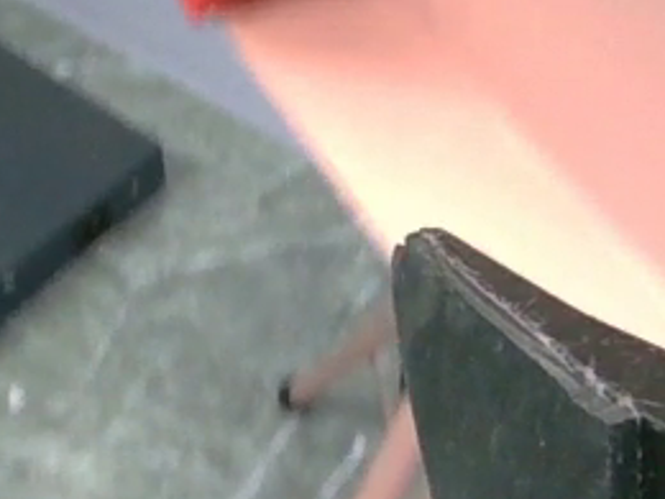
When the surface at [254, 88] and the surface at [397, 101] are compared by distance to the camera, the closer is the surface at [397, 101].
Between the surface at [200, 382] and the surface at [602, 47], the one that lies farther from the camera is the surface at [200, 382].
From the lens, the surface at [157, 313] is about 28.1 in away.
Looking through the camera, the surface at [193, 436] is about 26.1 in away.
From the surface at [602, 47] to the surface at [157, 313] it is 21.8 in.
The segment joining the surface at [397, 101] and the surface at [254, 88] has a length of 23.0 in.
